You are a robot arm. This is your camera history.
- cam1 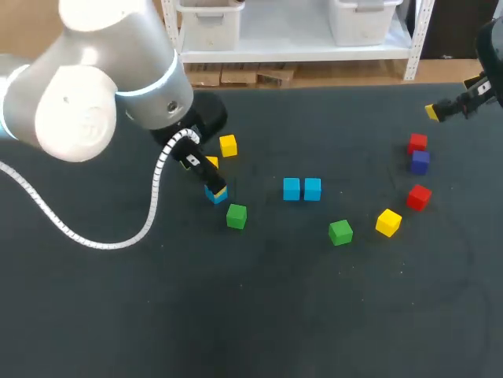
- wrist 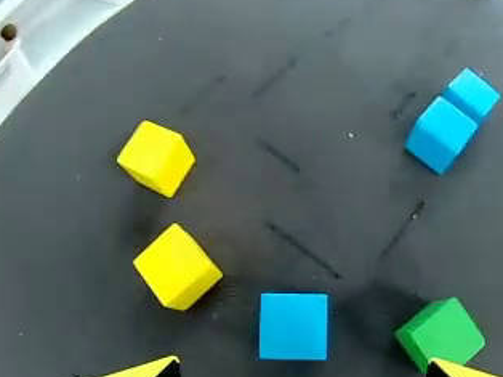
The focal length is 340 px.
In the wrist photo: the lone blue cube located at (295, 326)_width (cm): 3.1
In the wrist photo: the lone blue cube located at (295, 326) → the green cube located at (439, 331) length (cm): 6.7
